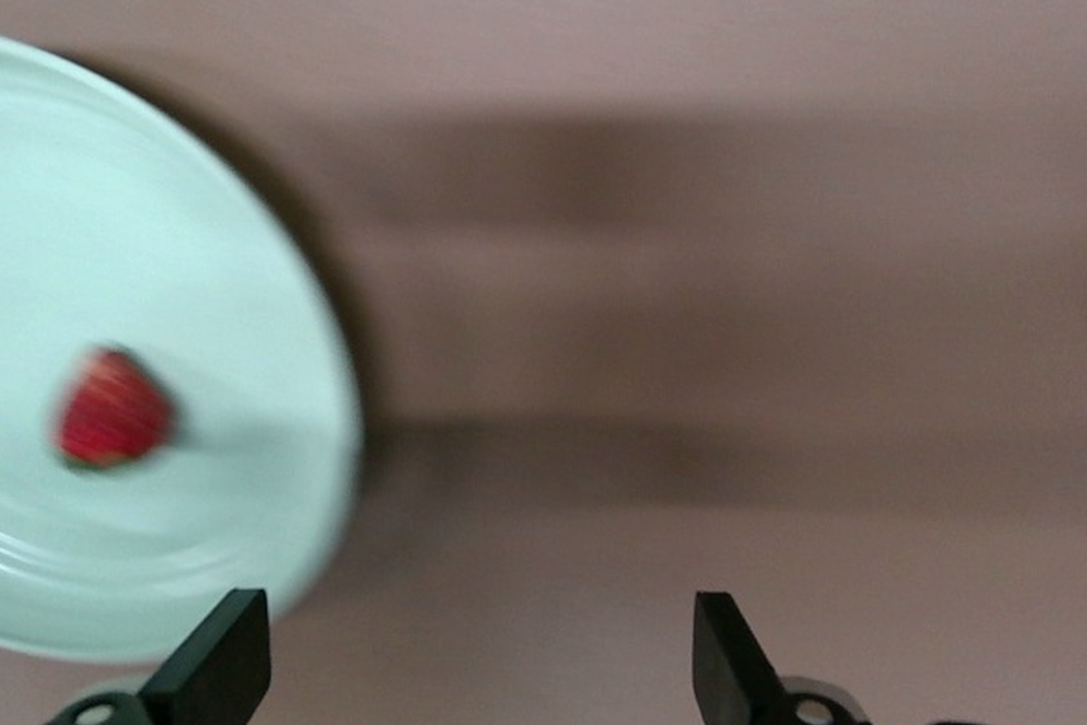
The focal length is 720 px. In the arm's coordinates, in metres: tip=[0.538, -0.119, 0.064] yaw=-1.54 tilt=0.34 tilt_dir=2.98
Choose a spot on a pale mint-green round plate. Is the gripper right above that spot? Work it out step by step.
Pale mint-green round plate: at (41, 345)
Going straight down, the gripper lands at: (510, 440)
Gap right in the image ≈ -0.146 m
Gap up in the image ≈ 0.032 m
Image right, in the arm's axes = (cos(yaw), sin(yaw)) = (cos(-1.54), sin(-1.54)) = (0.031, -1.000)
Image up, in the arm's axes = (-sin(yaw), cos(yaw)) = (1.000, 0.031)
Move = gap right * image right + gap up * image up = -0.146 * (0.031, -1.000) + 0.032 * (1.000, 0.031) = (0.027, 0.147) m
Goal = tip + move = (0.538, -0.119) + (0.027, 0.147) = (0.565, 0.028) m
Length of the move = sqrt(0.027^2 + 0.147^2) = 0.149 m
Lined up (within 0.02 m)? 0.149 >= 0.02, so no
